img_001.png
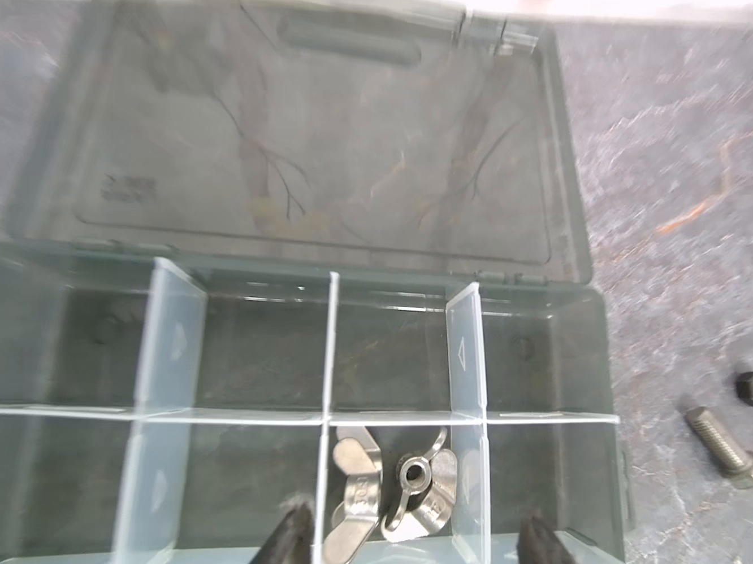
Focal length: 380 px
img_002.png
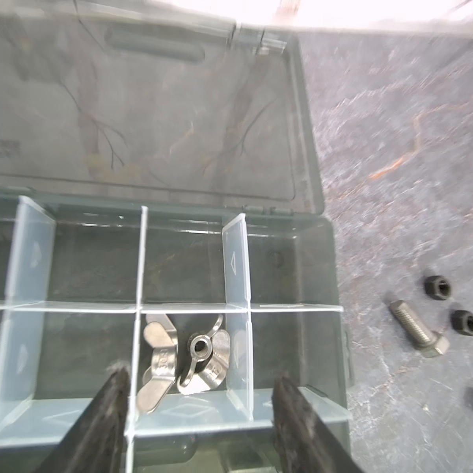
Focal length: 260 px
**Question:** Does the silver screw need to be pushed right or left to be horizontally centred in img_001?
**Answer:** Left.

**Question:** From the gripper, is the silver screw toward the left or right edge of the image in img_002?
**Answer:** Right.

